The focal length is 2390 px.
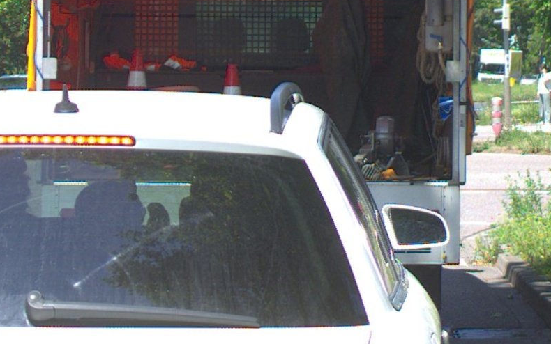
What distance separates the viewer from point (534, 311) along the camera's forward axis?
14940mm

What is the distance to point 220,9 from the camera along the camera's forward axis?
49.1 ft

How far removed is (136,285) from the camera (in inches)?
238

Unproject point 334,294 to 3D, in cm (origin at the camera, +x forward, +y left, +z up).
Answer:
(444, -11, -22)

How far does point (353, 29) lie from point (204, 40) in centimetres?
176

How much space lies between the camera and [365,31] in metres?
13.5

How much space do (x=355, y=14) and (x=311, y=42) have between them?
151 centimetres

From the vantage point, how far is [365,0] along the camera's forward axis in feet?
44.5

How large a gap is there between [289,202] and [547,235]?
1456 centimetres

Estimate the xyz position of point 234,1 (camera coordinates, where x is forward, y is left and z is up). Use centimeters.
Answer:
(1501, 26, 107)

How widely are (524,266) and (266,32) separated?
3475mm

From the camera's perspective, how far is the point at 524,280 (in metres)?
16.9

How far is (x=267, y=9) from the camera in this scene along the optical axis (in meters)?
15.0

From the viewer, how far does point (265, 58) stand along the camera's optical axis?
49.3 feet

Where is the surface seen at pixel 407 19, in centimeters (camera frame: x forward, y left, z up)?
(1499, -83, 95)

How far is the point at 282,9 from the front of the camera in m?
14.9
